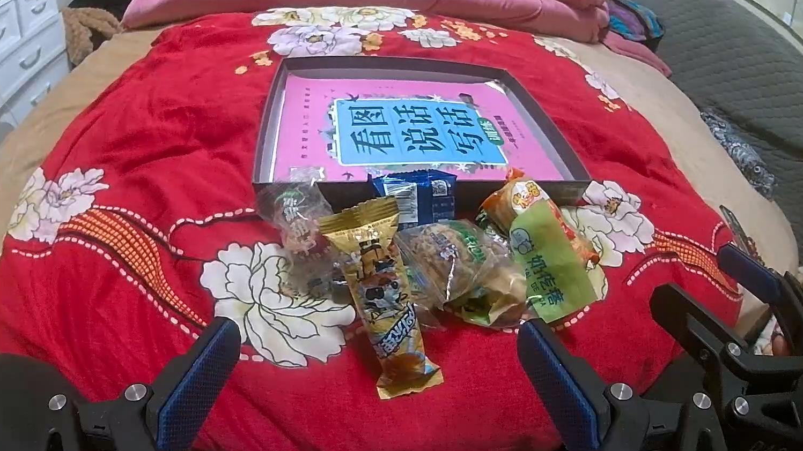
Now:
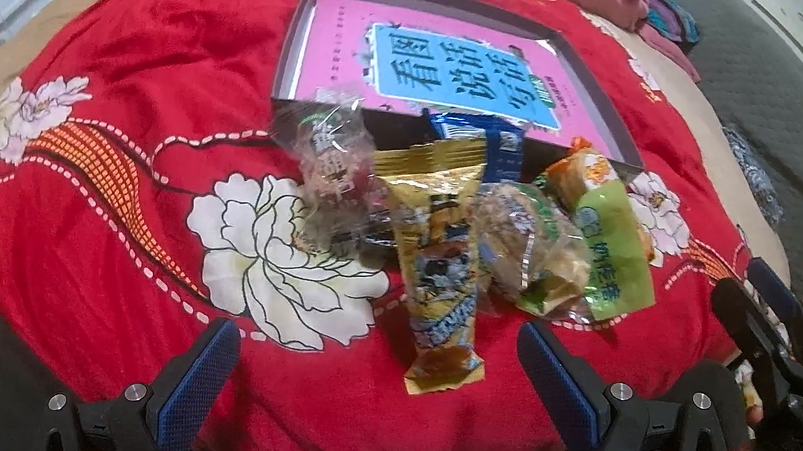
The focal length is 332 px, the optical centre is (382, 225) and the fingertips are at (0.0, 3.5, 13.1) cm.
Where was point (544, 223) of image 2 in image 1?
[469, 249]
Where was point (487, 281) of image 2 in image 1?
[430, 301]
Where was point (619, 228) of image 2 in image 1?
[549, 242]
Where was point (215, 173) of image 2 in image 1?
[218, 244]
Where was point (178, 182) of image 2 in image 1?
[191, 253]
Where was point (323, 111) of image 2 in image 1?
[291, 189]
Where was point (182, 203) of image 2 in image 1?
[195, 268]
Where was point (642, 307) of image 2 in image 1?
[585, 306]
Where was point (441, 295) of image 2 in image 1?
[384, 314]
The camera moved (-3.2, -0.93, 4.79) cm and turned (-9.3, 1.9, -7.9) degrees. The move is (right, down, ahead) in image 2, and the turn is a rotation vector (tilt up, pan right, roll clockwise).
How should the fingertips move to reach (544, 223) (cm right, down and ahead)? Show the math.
In image 1: (469, 249)
Lens distortion: too large to triangulate
Estimated depth: about 14.4 cm
Right of the camera: about 7.7 cm
Down from the camera: about -0.1 cm
Offset = (right, down, depth) - fingertips = (7.7, -0.1, 14.4) - (0.0, 3.5, 13.1) = (7.7, -3.6, 1.3) cm
Between the fingers? no
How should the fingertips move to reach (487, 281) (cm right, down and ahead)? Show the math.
In image 1: (430, 301)
Lens distortion: small
With the camera's turn undone = (430, 301) rotated by (9.3, -1.9, 7.9) degrees = (411, 251)
Shift in x = 411 - 487 = -76 px
Pixels from centre = 411 - 382 = 29 px
Depth = (focal length * move right - pixels from centre * move ahead) / shift = (332 * (-3.2) - 29 * 4.79) / (-76) = (-1062.4 - 138.91) / (-76) = -1201.31 / (-76) = 15.8 cm
Right of the camera: about 5.2 cm
Down from the camera: about 2.8 cm
Offset = (right, down, depth) - fingertips = (5.2, 2.8, 15.8) - (0.0, 3.5, 13.1) = (5.2, -0.7, 2.7) cm
Between the fingers? no
